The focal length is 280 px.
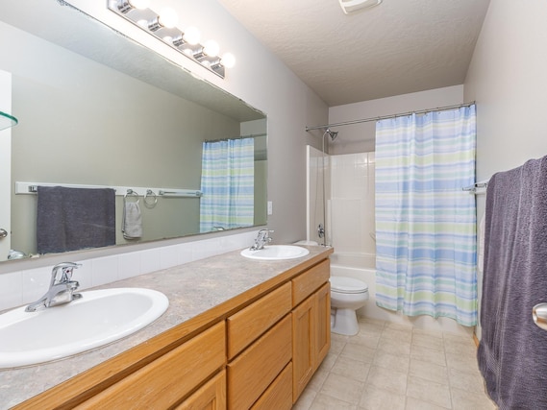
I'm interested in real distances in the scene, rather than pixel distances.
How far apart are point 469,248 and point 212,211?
205 cm

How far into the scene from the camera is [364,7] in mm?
1781

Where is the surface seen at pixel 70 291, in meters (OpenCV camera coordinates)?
(-0.62, 0.27, 0.84)

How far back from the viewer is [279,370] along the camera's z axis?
1303 mm

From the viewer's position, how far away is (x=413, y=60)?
2.50 m

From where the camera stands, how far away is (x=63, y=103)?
99 cm

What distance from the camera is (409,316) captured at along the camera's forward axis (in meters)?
2.59

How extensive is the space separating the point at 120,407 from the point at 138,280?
59cm

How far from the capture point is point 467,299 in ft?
7.67

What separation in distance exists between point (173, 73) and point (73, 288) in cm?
110

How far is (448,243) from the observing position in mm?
2466

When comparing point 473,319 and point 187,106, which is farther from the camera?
point 473,319

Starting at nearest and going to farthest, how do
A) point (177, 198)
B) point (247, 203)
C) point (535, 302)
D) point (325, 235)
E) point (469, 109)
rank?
point (535, 302) → point (177, 198) → point (247, 203) → point (469, 109) → point (325, 235)

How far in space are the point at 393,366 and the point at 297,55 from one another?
2.48m

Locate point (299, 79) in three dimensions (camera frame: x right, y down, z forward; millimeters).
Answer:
(250, -1241, 2801)

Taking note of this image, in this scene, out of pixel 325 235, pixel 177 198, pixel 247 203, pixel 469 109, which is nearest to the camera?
pixel 177 198

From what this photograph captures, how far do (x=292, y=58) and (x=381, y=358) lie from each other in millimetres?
2472

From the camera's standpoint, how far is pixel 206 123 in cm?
167

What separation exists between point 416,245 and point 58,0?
276 centimetres

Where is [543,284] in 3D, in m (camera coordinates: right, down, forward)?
(0.66, 0.20, 0.73)

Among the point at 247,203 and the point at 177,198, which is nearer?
the point at 177,198

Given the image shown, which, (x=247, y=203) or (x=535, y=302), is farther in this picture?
(x=247, y=203)

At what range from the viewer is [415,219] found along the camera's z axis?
254cm
